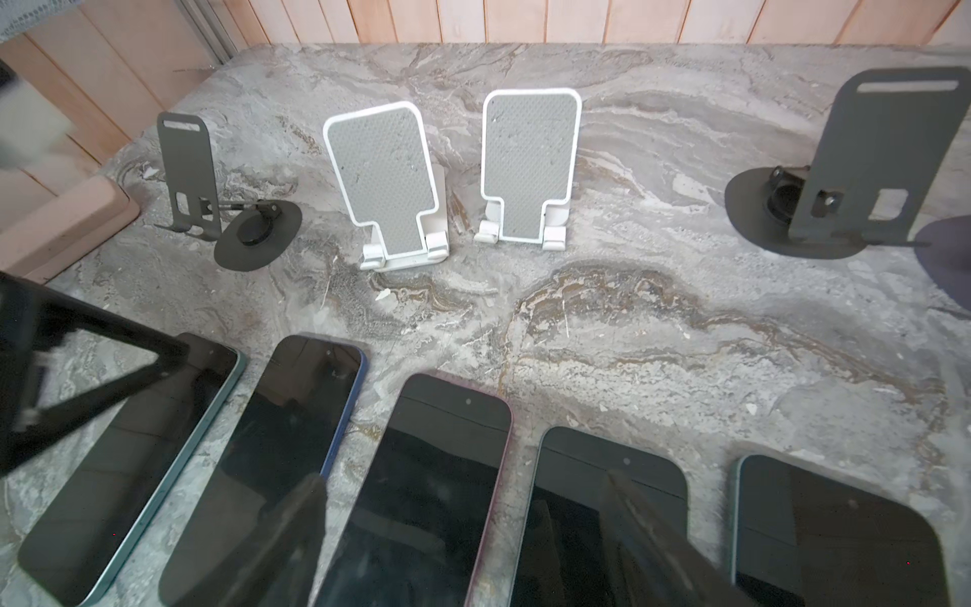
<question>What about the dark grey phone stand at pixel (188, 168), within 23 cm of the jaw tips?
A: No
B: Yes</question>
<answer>A</answer>
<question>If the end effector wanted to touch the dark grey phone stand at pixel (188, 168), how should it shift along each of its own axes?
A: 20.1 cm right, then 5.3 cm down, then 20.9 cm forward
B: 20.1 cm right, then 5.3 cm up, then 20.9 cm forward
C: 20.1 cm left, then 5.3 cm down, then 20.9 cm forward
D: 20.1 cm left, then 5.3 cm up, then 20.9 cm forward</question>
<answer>D</answer>
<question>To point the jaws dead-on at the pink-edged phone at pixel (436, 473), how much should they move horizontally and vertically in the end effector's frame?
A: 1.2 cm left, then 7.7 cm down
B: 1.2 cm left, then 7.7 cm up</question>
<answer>A</answer>
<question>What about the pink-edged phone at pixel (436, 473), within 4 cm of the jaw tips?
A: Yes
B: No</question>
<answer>B</answer>
